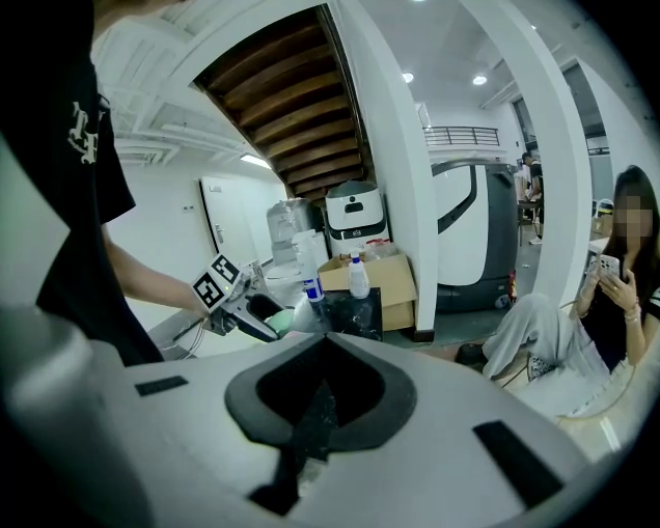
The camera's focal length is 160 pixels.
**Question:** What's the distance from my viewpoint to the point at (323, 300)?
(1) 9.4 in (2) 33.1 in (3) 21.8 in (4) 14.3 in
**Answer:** 3

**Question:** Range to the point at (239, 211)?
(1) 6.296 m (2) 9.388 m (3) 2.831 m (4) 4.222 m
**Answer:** 3

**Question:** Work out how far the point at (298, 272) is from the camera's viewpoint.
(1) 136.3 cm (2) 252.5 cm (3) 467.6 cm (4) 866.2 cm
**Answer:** 1

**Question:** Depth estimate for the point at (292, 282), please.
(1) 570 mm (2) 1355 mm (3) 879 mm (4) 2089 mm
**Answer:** 2

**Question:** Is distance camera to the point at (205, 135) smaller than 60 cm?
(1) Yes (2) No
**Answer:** 2

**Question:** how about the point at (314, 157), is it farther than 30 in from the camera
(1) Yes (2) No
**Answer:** 1

